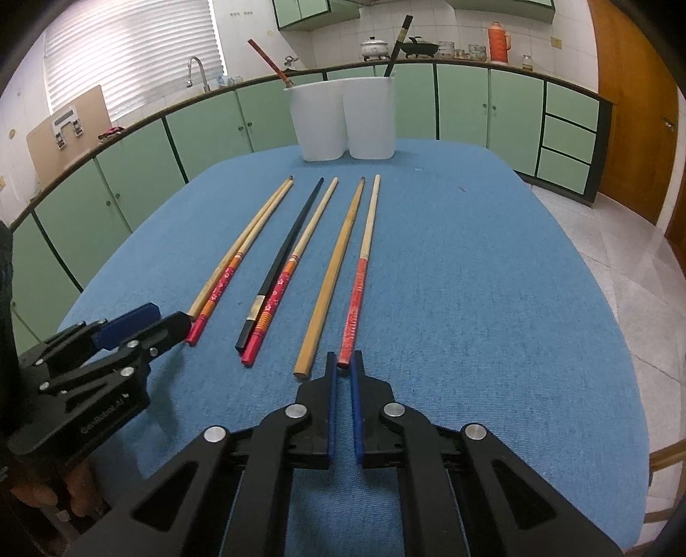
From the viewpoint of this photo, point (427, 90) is 131.4 centimetres away.
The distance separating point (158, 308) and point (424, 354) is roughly 18.9 centimetres.
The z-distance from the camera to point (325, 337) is 14.3 centimetres.
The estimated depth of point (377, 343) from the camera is 13.6 centimetres.
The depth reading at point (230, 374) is 13.2 centimetres.
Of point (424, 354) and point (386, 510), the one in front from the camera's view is point (386, 510).
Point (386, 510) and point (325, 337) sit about 9.5 centimetres from each other.
